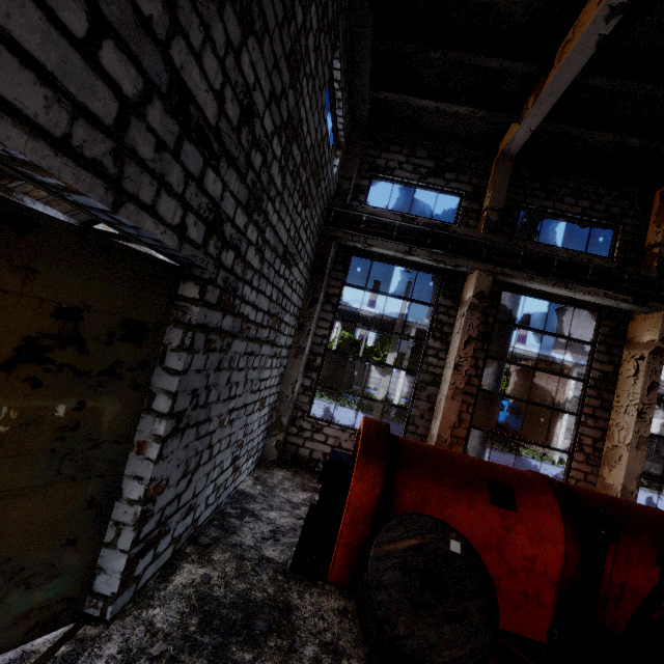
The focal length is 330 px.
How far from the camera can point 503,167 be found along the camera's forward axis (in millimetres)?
9406

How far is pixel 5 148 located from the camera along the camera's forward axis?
1580mm

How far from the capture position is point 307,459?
378 inches

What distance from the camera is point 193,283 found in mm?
3688

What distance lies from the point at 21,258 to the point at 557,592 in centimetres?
750

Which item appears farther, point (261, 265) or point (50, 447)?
point (261, 265)

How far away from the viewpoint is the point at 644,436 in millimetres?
8266

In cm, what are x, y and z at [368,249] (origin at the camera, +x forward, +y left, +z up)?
(944, -105, 234)

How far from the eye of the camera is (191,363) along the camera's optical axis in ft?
12.4

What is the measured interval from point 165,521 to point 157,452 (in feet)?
4.13

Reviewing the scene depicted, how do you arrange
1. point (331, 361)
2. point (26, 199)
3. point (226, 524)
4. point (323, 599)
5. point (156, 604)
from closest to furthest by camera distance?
1. point (26, 199)
2. point (156, 604)
3. point (323, 599)
4. point (226, 524)
5. point (331, 361)

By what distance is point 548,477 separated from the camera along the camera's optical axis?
19.1 feet

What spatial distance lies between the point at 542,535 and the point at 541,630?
1278mm

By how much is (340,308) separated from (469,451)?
65.2 ft

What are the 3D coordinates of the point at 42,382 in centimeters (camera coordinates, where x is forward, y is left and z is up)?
(286, 250, -43)

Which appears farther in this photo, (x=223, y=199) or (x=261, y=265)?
(x=261, y=265)

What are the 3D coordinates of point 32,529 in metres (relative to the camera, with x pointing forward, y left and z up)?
(2.99, 2.70, -1.78)

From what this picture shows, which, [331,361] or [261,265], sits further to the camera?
[331,361]

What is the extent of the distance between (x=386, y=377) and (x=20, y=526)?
16.3 meters

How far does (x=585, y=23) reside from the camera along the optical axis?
19.8 ft

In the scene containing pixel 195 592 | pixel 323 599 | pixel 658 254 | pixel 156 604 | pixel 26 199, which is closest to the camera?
pixel 26 199

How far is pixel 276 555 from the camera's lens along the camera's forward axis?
536 centimetres

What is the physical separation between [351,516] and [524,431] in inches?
1339
